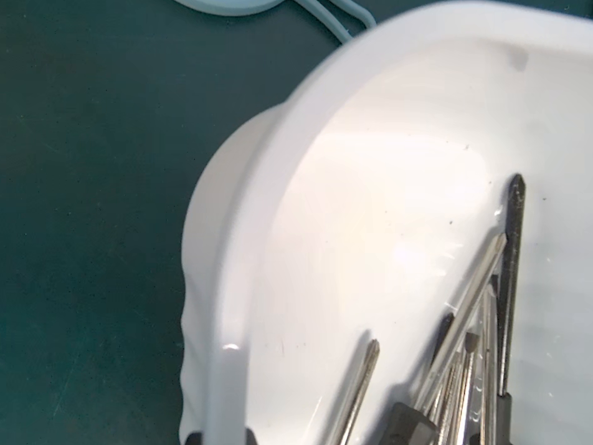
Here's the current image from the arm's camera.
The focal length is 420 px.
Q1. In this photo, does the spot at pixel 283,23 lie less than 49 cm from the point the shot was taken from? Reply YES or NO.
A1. YES.

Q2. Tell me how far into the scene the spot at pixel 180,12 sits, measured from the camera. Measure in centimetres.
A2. About 20.3 cm.

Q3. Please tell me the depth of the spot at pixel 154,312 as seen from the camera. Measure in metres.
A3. About 0.181 m.

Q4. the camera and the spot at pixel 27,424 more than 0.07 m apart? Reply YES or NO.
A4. YES.

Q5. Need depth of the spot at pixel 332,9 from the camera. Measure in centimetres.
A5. About 23.5 cm.

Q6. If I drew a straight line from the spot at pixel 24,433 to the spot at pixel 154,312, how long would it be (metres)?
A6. About 0.066 m.

